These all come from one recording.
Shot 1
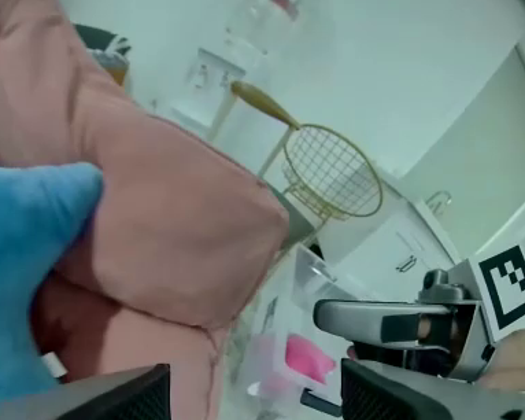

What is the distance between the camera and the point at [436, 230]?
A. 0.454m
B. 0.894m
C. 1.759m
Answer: B
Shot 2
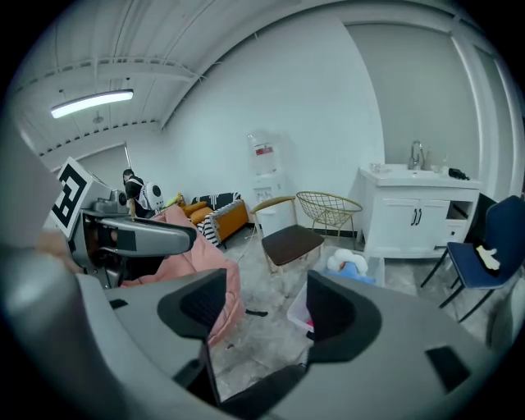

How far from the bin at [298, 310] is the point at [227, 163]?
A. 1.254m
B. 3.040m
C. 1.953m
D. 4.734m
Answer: C
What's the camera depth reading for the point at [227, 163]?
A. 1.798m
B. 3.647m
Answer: A
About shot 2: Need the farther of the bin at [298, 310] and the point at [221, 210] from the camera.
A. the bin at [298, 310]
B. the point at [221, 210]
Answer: B
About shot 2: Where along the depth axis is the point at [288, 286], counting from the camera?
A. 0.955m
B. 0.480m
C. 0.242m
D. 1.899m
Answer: A
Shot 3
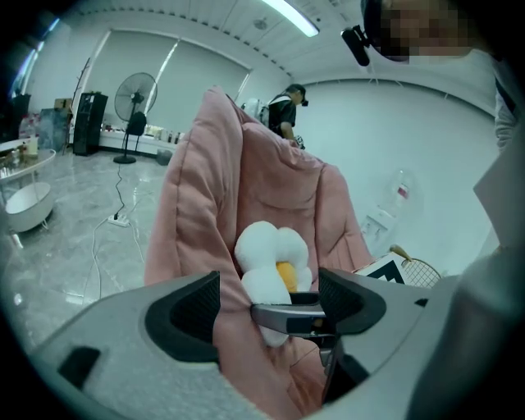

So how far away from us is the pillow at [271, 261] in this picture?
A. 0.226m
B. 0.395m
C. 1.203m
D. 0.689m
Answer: A
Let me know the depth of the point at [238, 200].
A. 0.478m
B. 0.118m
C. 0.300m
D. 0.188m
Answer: C
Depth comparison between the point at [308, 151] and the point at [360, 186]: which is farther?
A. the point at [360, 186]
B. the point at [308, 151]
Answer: B
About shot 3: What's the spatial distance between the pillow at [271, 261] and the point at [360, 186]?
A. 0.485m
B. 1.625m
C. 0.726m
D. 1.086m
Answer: B
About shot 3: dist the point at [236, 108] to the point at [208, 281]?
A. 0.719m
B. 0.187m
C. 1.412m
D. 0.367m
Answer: D
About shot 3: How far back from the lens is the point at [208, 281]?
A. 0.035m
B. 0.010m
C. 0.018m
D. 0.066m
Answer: D
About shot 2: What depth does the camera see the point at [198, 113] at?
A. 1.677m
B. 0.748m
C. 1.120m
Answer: A
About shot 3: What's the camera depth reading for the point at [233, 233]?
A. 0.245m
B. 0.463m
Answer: A
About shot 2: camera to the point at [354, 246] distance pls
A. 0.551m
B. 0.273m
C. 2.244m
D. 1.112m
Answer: D
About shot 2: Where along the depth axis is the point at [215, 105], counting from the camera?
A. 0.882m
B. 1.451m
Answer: B
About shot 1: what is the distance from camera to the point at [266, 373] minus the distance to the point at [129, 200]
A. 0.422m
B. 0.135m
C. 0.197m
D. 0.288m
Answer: D
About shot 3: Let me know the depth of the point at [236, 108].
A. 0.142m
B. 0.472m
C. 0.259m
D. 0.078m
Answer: C
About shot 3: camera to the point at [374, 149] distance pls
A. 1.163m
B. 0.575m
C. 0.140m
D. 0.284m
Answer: A
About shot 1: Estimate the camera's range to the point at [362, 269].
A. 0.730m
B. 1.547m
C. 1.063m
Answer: C
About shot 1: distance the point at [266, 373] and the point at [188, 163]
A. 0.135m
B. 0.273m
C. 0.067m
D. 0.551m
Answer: D
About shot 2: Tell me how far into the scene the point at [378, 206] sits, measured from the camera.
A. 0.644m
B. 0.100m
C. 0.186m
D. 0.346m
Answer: A
